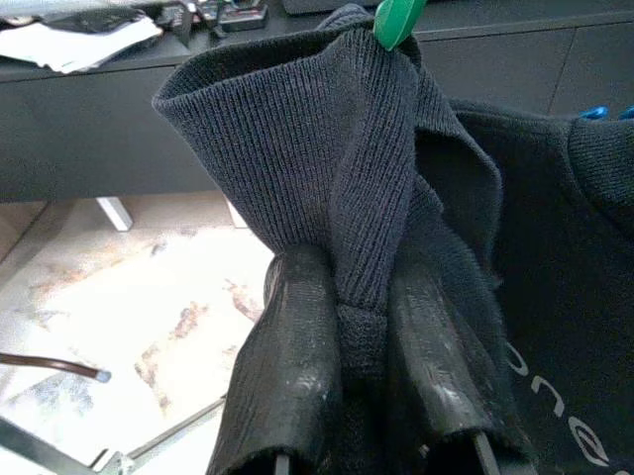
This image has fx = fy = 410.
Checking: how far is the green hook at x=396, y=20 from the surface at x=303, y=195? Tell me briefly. Estimated: 1.6 inches.
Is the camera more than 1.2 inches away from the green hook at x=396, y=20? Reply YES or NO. YES
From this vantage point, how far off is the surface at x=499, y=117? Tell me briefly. Around 5.6 inches.
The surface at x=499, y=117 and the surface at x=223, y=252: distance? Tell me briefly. Roughly 40.9 inches.
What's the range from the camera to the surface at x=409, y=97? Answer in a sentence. I'd estimate 3.2 inches.
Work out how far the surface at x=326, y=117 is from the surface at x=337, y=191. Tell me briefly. ~0.7 inches
